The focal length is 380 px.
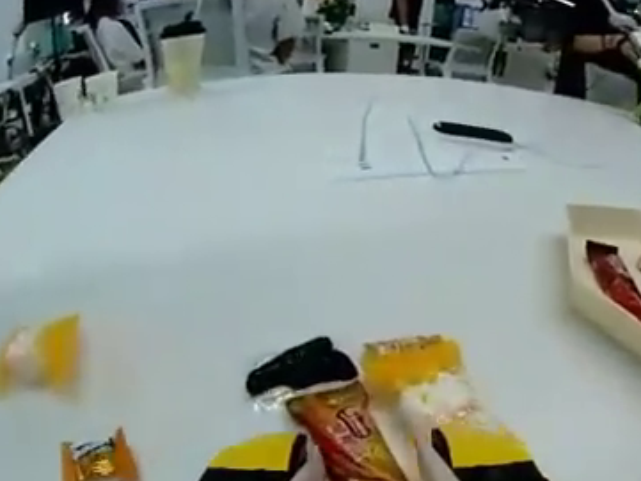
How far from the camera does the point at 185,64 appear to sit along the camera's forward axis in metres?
0.594

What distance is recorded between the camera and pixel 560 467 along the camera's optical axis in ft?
0.407

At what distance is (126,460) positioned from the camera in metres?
0.127

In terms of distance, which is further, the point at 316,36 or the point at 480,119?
the point at 316,36

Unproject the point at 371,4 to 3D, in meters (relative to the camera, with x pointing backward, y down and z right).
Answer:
(-4.467, -3.302, 0.623)

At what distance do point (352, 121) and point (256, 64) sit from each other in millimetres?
900

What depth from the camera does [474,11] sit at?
12.443ft

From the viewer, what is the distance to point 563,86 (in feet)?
4.142

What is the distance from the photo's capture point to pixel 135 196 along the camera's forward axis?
33.5 centimetres

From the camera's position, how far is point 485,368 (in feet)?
0.584

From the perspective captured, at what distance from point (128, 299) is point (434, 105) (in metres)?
0.613

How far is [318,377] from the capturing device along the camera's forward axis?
6.67 inches

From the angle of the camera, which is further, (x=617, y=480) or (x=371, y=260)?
(x=371, y=260)

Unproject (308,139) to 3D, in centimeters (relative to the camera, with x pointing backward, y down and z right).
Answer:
(-45.4, -12.5, -1.7)

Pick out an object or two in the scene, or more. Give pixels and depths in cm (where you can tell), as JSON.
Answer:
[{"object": "cup", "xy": [183, 52], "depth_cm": 57.7}, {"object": "long packet", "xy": [363, 469], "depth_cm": 12.6}, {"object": "tray", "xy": [595, 286]}, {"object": "tabletop", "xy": [229, 228], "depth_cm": 28.6}]

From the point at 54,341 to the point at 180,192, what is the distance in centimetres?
20.0

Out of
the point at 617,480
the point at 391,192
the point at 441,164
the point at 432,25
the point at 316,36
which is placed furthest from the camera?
the point at 432,25

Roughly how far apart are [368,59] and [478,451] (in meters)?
2.802
